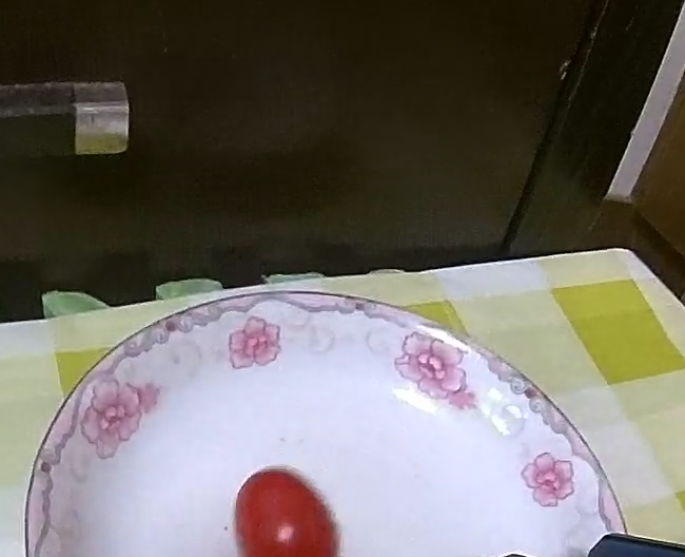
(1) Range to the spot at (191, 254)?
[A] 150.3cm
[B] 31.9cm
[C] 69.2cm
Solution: B
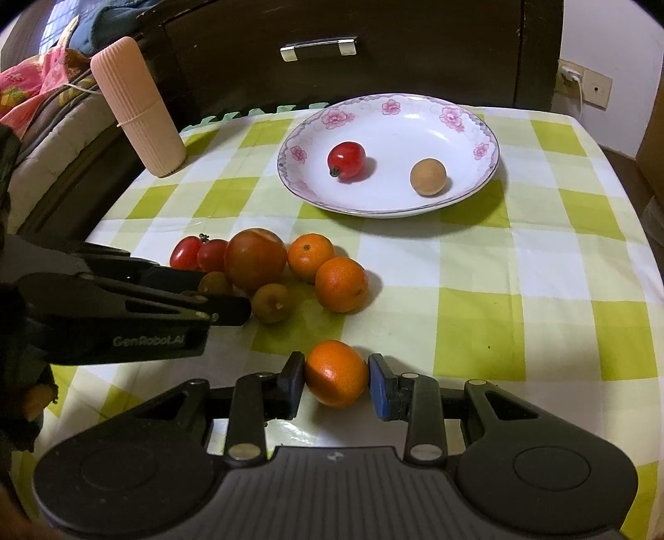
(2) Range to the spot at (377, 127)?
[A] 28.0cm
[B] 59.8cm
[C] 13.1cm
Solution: A
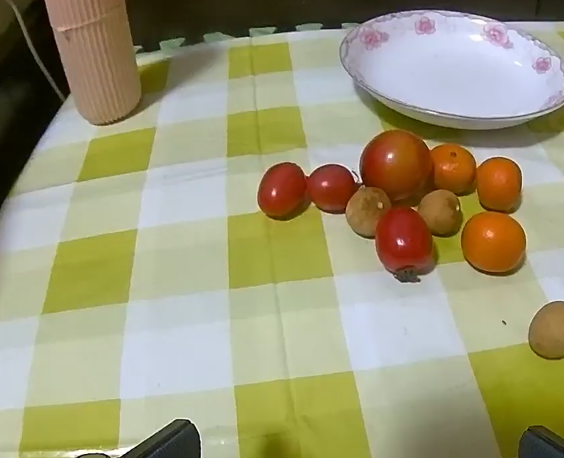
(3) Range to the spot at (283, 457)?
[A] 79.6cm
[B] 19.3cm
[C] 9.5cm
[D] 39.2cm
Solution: B
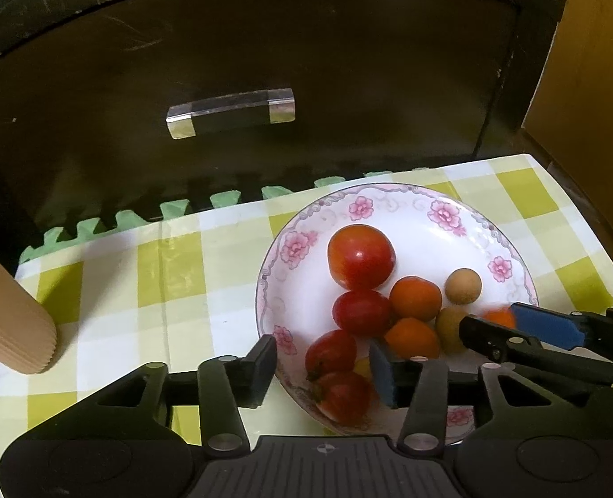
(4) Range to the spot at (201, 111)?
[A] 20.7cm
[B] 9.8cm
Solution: A
